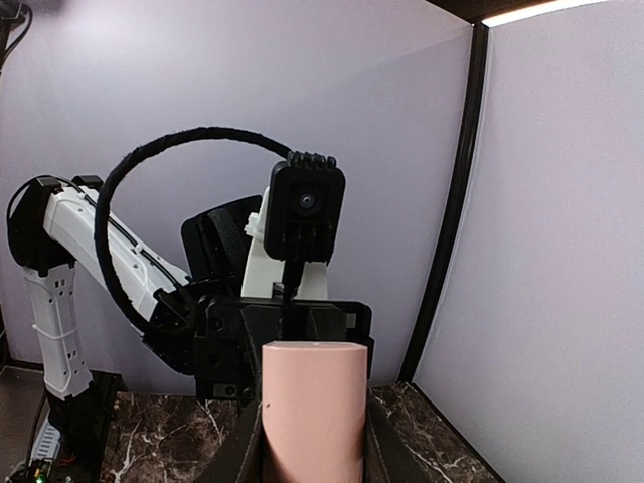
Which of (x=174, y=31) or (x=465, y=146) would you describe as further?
(x=465, y=146)

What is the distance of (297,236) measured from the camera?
0.559ft

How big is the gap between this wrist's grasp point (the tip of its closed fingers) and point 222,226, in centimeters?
17.6

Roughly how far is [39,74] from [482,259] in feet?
3.190

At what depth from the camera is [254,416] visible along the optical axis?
0.283 ft

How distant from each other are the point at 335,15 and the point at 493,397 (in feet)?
2.757

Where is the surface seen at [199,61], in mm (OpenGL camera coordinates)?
(-201, 321, -534)

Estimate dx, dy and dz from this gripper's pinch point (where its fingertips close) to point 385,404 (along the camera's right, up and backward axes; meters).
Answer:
(0.170, -0.325, -0.640)

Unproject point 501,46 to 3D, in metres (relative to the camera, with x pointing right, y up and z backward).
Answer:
(0.444, 0.460, -0.637)

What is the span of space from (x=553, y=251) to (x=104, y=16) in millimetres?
921

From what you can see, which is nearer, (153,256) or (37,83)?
(153,256)

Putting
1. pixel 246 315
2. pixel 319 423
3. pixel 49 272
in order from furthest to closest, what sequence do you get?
pixel 49 272
pixel 246 315
pixel 319 423

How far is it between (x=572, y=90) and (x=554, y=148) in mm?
121

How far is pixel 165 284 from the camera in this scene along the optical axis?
0.282m

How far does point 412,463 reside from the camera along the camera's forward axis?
0.208ft

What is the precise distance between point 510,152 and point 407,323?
0.487m

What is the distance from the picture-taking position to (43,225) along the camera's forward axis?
0.297 meters

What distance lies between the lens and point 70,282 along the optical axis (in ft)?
1.223

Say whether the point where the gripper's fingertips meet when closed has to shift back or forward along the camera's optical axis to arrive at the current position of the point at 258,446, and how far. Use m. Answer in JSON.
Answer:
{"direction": "back", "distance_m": 0.019}

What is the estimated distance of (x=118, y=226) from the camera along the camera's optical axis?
1.012 feet

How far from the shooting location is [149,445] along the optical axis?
48.6 cm

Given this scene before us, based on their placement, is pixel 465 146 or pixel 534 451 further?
pixel 465 146

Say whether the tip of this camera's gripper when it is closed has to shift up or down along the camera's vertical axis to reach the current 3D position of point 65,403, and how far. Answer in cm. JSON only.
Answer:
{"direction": "down", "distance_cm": 17.4}

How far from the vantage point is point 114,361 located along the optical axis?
631 mm

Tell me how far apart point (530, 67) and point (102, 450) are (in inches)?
43.26

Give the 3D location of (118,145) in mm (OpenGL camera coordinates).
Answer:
(-345, 172, -528)

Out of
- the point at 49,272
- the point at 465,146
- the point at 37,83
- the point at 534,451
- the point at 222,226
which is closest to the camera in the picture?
the point at 222,226
